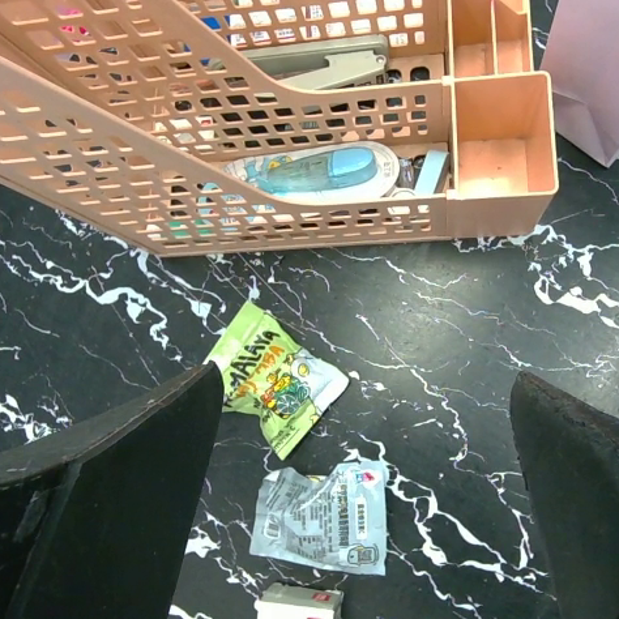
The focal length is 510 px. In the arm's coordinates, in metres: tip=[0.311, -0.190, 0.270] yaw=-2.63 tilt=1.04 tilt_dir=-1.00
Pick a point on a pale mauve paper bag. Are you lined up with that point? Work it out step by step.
Pale mauve paper bag: at (618, 55)
Spot straight below the gripper: (404, 393)
Error right in the picture ≈ 0.135 m
Error up in the picture ≈ 0.199 m
Picture right, in the arm's axes = (cos(yaw), sin(yaw)) = (cos(-2.63), sin(-2.63)) = (-0.872, -0.490)
Picture up, in the arm's axes = (-sin(yaw), cos(yaw)) = (0.490, -0.872)
Move = error right * picture right + error up * picture up = 0.135 * (-0.872, -0.490) + 0.199 * (0.490, -0.872) = (-0.020, -0.240) m
Target = tip + move = (0.311, -0.190) + (-0.020, -0.240) = (0.291, -0.430) m
Distance to move = sqrt((-0.020)^2 + (-0.240)^2) = 0.241 m
Lined up (within 0.02 m)? 0.241 >= 0.02, so no
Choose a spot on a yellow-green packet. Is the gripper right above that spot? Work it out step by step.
Yellow-green packet: at (276, 381)
Spot straight below the gripper: (404, 393)
Error right in the picture ≈ -0.097 m
Error up in the picture ≈ 0.009 m
Picture right, in the arm's axes = (cos(yaw), sin(yaw)) = (cos(-2.63), sin(-2.63)) = (-0.872, -0.490)
Picture up, in the arm's axes = (-sin(yaw), cos(yaw)) = (0.490, -0.872)
Move = error right * picture right + error up * picture up = -0.097 * (-0.872, -0.490) + 0.009 * (0.490, -0.872) = (0.089, 0.040) m
Target = tip + move = (0.311, -0.190) + (0.089, 0.040) = (0.400, -0.150) m
Distance to move = sqrt(0.089^2 + 0.040^2) = 0.098 m
Lined up (within 0.02 m)? 0.098 >= 0.02, so no
